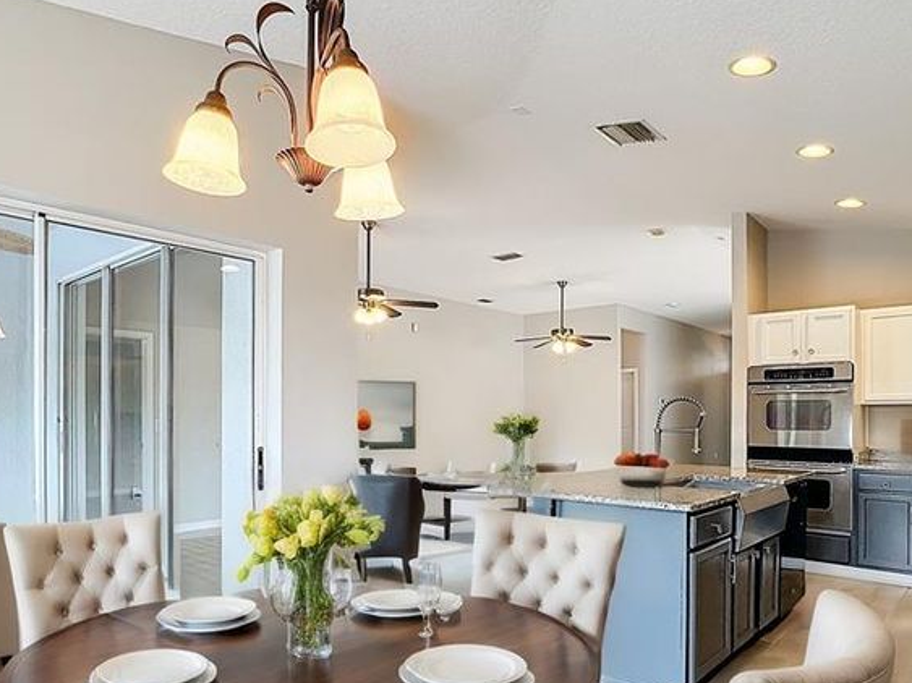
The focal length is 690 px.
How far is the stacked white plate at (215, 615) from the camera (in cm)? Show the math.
Edge pixels: (155, 619), (261, 612)
Physical size ≈ 27.5 cm
Size in the image = sqrt((261 - 155)^2 + (619 - 612)^2) = 106 px
Depth = focal length * physical size / size in the image = 690 * 27.5 / 106 = 179.0 cm
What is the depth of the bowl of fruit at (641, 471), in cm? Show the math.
Edge pixels: (614, 464), (668, 466)
Physical size ≈ 30.3 cm
Size in the image = sqrt((668 - 614)^2 + (466 - 464)^2) = 54 px
Depth = focal length * physical size / size in the image = 690 * 30.3 / 54 = 387.2 cm
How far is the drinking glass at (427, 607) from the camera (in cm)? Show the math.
Edge pixels: (423, 561), (428, 644)
Physical size ≈ 20.3 cm
Size in the image = sqrt((428 - 423)^2 + (644 - 561)^2) = 83 px
Depth = focal length * physical size / size in the image = 690 * 20.3 / 83 = 168.8 cm
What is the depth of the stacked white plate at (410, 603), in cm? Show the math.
Edge pixels: (349, 603), (463, 603)
Physical size ≈ 31.5 cm
Size in the image = 463 - 349 = 114 px
Depth = focal length * physical size / size in the image = 690 * 31.5 / 114 = 190.7 cm
